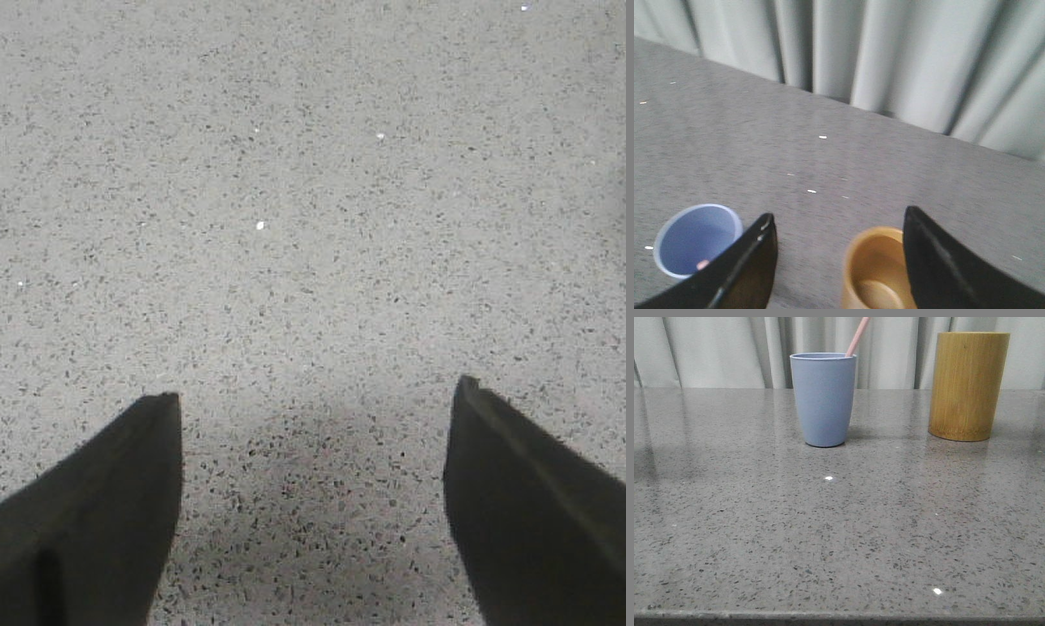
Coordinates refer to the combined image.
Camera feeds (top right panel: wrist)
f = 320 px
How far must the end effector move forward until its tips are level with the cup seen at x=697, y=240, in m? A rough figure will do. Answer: That'd be 0.20 m.
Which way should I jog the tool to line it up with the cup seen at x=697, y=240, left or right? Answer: Left for the cup seen at x=697, y=240.
